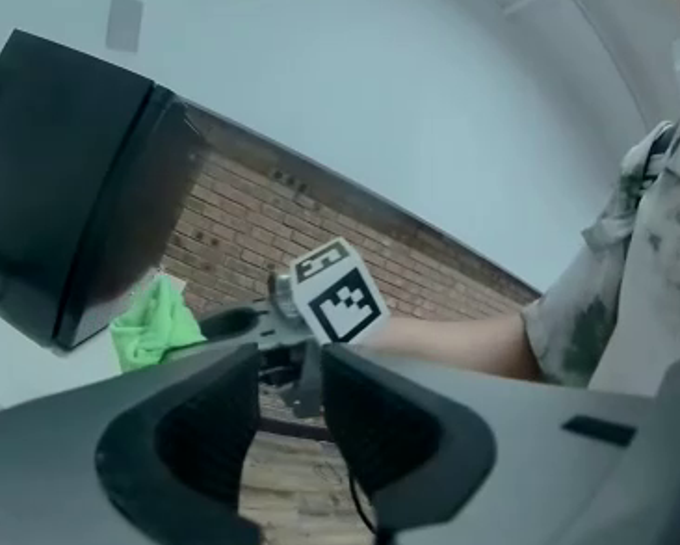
farthest of the point at 549,231 and the point at 54,387 ... The point at 549,231.
the point at 448,23 or the point at 478,302 nearer camera ... The point at 448,23.
the point at 493,196 camera range ... 1.6 meters.
the point at 381,175 depth from viewpoint ... 1.3 meters.
the point at 54,387 ↔ the point at 549,231 distance ... 2.6 meters.
